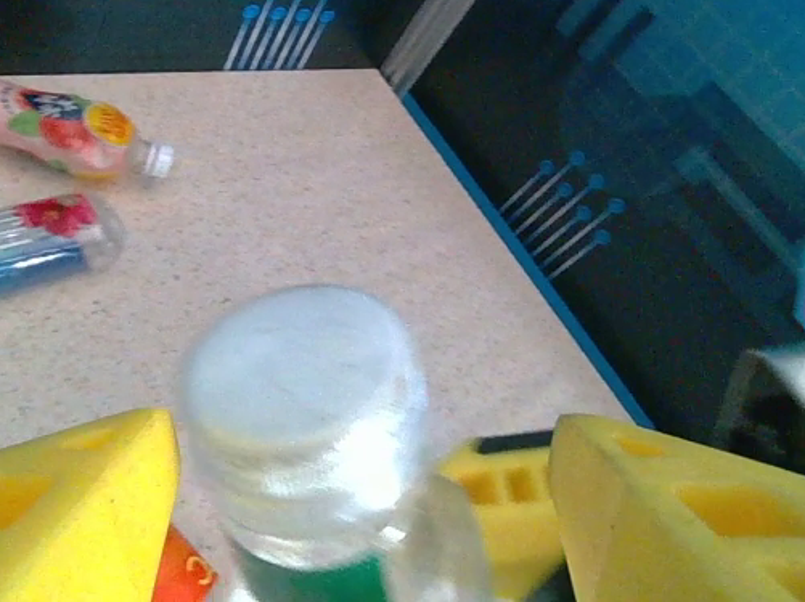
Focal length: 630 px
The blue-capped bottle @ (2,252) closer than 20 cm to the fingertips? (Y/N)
N
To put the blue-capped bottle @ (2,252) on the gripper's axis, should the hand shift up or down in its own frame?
down
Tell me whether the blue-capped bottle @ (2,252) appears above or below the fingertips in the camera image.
above
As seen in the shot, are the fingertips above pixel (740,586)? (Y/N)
Y
